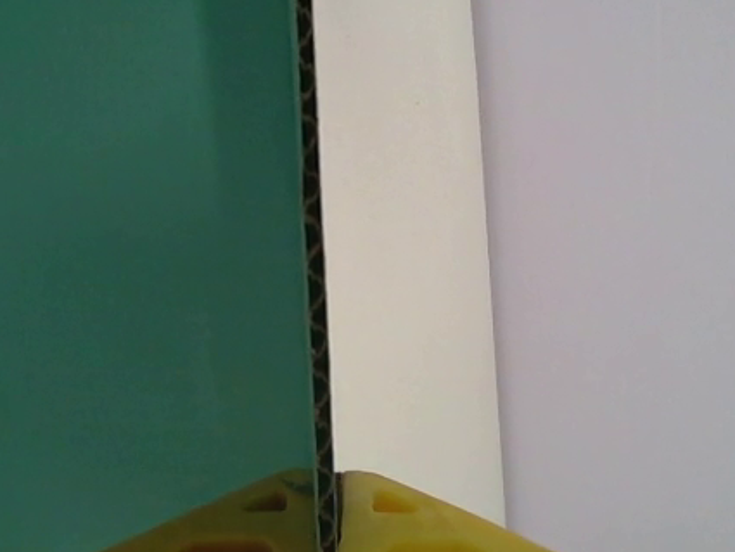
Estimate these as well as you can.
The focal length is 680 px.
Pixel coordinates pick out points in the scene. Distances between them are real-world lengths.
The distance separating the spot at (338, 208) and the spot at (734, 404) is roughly 0.345 m.
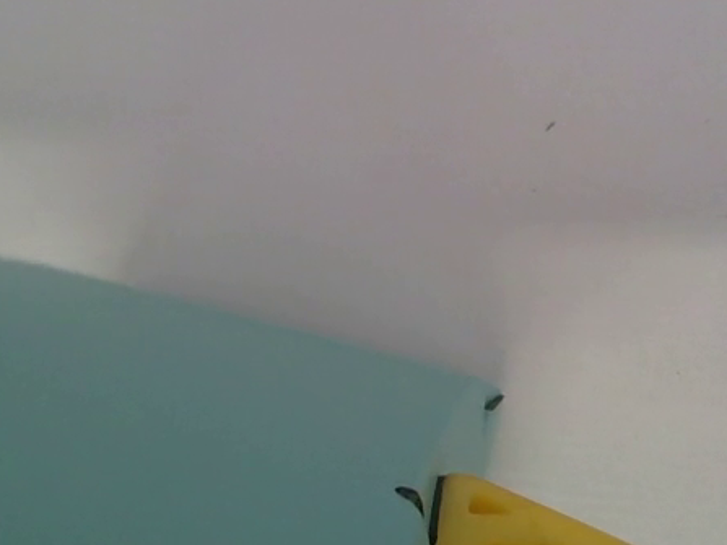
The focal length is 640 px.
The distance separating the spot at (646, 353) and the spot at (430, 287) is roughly 0.076 m.
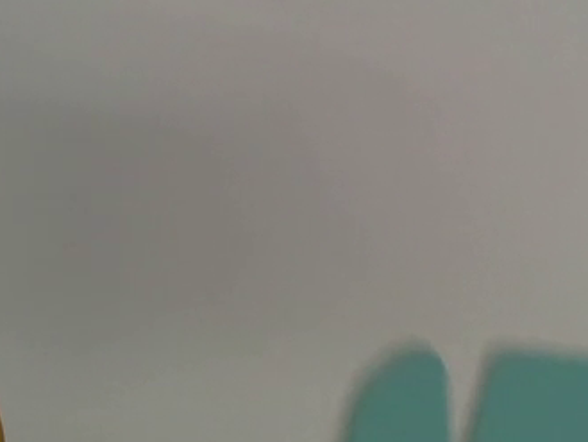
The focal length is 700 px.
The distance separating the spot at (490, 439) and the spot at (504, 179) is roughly 0.093 m.
